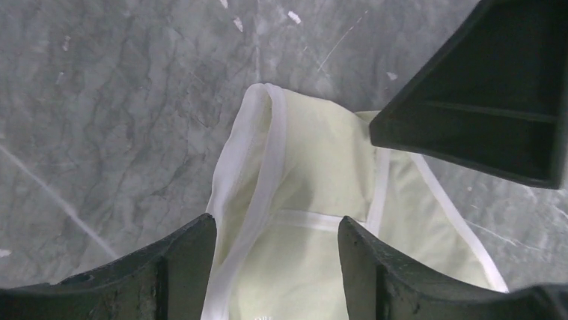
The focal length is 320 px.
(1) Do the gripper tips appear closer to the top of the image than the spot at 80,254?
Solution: yes
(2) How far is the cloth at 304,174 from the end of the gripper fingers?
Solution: approximately 3.9 centimetres
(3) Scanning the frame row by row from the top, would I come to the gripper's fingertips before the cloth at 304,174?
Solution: no
